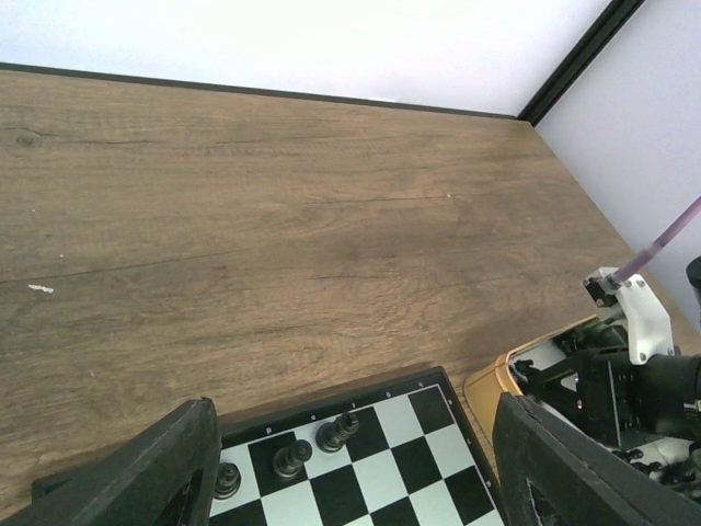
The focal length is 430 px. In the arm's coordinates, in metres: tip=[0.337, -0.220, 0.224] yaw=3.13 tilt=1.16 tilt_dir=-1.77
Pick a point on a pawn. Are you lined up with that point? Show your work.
Pawn: pixel (332, 435)
Spot straight below the gripper: below the picture
Gap right in the picture ≈ 0.057 m
Gap up in the picture ≈ 0.057 m
Picture right, in the arm's axes = (cos(yaw), sin(yaw)) = (cos(3.13), sin(3.13)) = (-1.000, 0.012)
Picture up, in the arm's axes = (-sin(yaw), cos(yaw)) = (-0.012, -1.000)
Move = gap right × picture right + gap up × picture up = 0.057 × (-1.000, 0.012) + 0.057 × (-0.012, -1.000) = (-0.058, -0.056) m
Goal = tip + move = (0.337, -0.220) + (-0.058, -0.056) = (0.279, -0.276) m
Length of the move = √((-0.058)² + (-0.056)²) = 0.081 m
Lined up (within 0.02 m)? 0.081 ≥ 0.02, so no
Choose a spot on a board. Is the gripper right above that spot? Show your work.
Board: pixel (412, 468)
Spot straight below the gripper: below the picture
Gap right in the picture ≈ 0.123 m
Gap up in the picture ≈ 0.046 m
Picture right, in the arm's axes = (cos(yaw), sin(yaw)) = (cos(3.13), sin(3.13)) = (-1.000, 0.012)
Picture up, in the arm's axes = (-sin(yaw), cos(yaw)) = (-0.012, -1.000)
Move = gap right × picture right + gap up × picture up = 0.123 × (-1.000, 0.012) + 0.046 × (-0.012, -1.000) = (-0.124, -0.045) m
Goal = tip + move = (0.337, -0.220) + (-0.124, -0.045) = (0.213, -0.265) m
Length of the move = √((-0.124)² + (-0.045)²) = 0.132 m
Lined up (within 0.02 m)? 0.132 ≥ 0.02, so no
